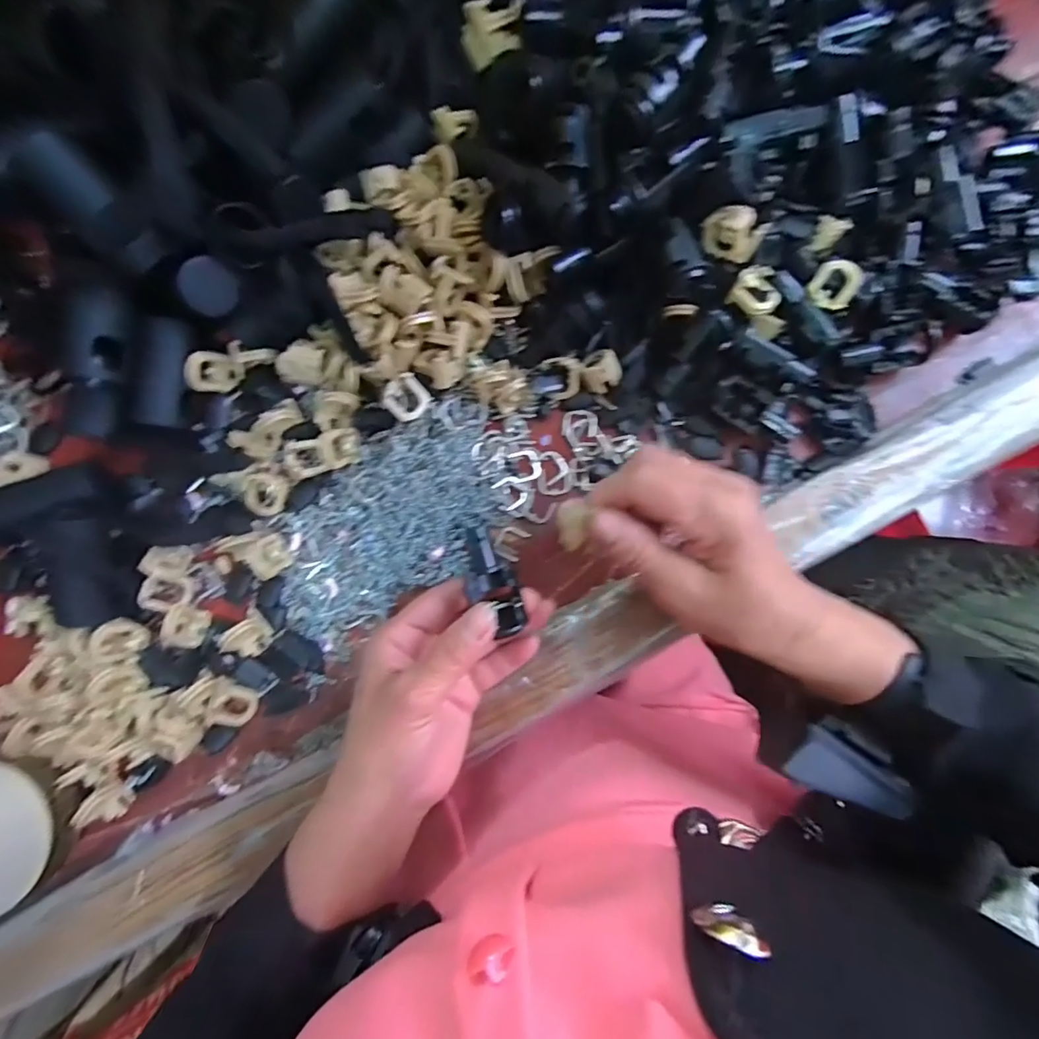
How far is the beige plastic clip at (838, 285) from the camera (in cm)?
29.6
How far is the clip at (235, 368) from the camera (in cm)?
30.9
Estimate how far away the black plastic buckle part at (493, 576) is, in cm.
24.9
